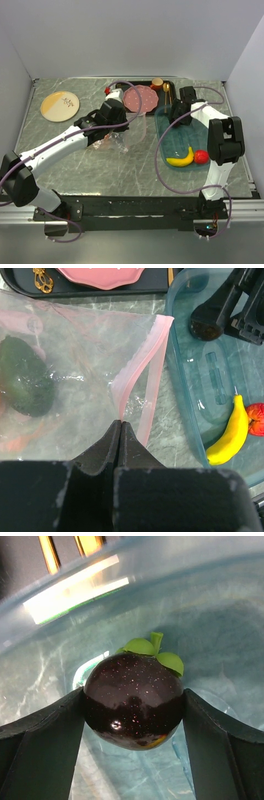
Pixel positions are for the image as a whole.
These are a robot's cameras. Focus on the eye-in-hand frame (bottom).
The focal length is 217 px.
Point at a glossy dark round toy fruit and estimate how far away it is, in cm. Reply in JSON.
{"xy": [133, 698], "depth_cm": 11.7}
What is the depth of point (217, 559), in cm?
13.3
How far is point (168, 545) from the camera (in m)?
0.14
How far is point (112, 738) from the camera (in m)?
0.12
